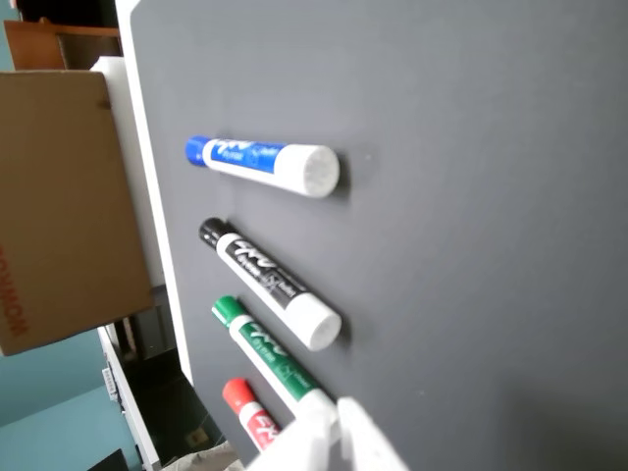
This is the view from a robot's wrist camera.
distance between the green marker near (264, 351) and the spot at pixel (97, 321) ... 21.6 inches.
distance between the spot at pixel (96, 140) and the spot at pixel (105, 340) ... 86.4 inches.
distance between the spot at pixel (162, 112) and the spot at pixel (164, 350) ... 99.5 inches.
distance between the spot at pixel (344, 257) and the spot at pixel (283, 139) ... 2.3 inches.
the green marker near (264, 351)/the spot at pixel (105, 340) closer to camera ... The green marker near (264, 351).
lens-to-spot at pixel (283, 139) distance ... 5.8 inches.
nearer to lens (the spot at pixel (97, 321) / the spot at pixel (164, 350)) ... The spot at pixel (97, 321).
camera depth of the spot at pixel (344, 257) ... 5.2 inches.
